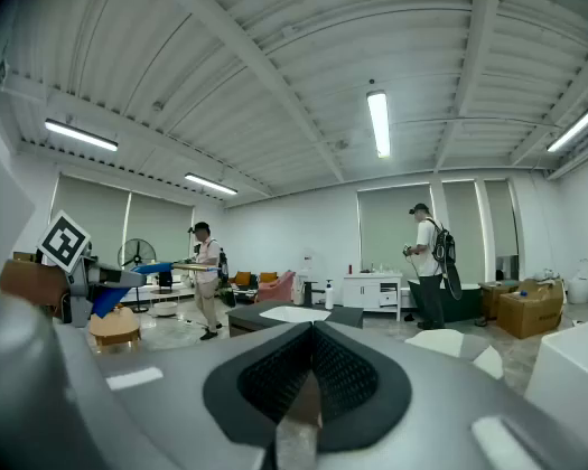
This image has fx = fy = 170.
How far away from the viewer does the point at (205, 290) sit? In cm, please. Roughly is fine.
192 cm.
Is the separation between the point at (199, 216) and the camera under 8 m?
Yes.
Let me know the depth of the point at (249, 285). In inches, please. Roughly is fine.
164 in.
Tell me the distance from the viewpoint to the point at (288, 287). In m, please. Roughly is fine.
2.91 m.
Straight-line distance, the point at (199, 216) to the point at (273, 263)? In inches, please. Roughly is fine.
98 in.
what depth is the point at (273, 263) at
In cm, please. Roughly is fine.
408 cm.
